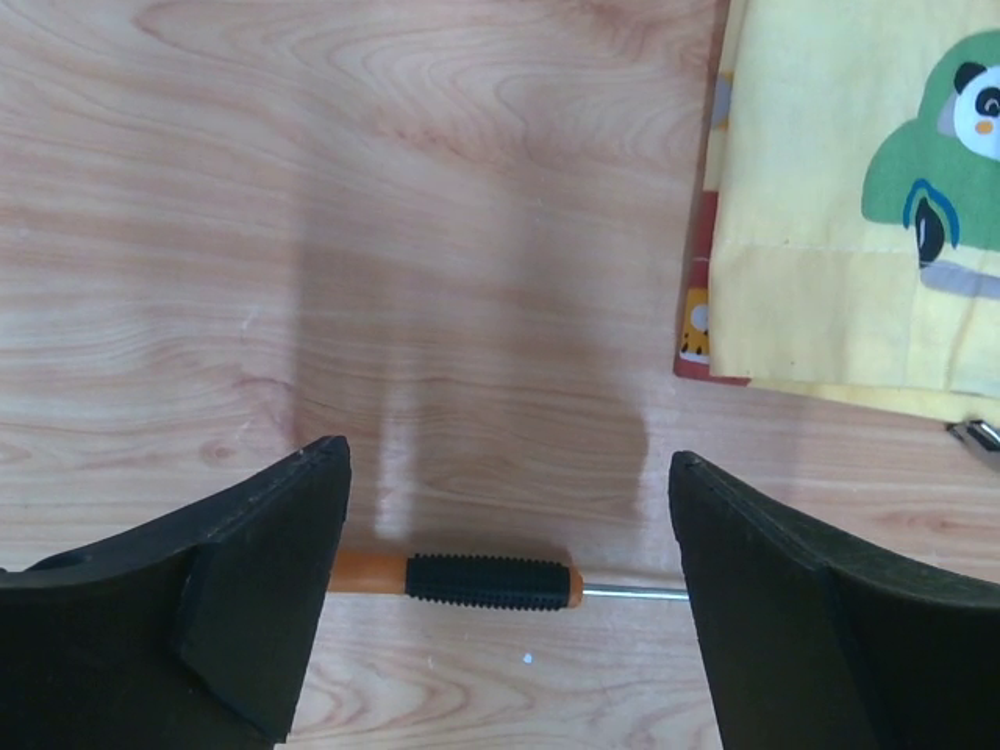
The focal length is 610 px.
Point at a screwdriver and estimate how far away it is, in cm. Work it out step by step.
Position in the image: (449, 578)
Edges: (507, 608), (511, 558)
Apparent size = sqrt((511 - 507)**2 + (608 - 558)**2) = 50 px
Actual size ~ 1.3 cm
Distance from the camera = focal length * actual size / apparent size = 610 * 1.3 / 50 = 15.9 cm
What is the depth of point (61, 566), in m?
0.069
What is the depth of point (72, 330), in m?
0.152
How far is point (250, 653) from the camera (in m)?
0.095
